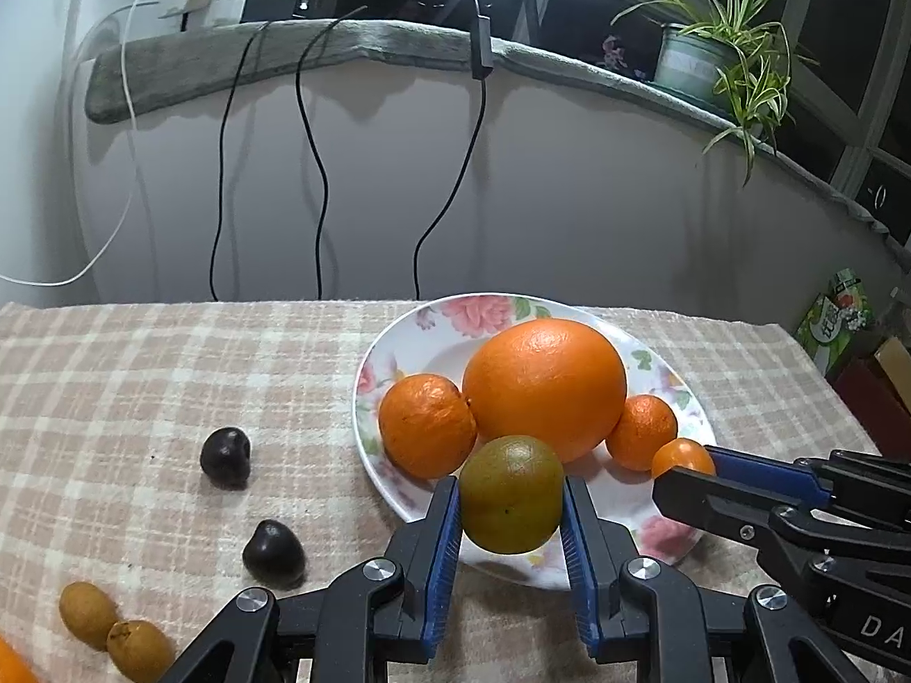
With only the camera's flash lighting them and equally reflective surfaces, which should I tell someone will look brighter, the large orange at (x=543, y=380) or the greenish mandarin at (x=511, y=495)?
the greenish mandarin
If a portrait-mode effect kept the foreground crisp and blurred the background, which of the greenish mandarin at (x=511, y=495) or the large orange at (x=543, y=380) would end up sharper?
the greenish mandarin
